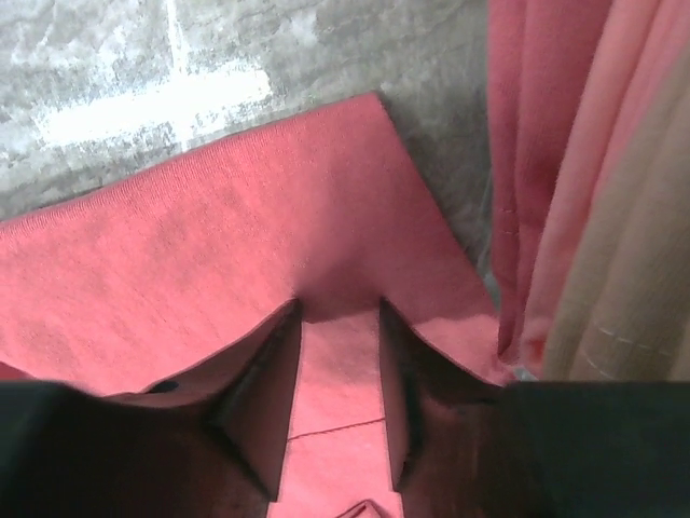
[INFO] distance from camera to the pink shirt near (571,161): 8.2 cm
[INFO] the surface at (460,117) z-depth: 12.2 cm
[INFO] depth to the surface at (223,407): 6.2 cm
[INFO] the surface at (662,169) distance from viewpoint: 5.5 cm
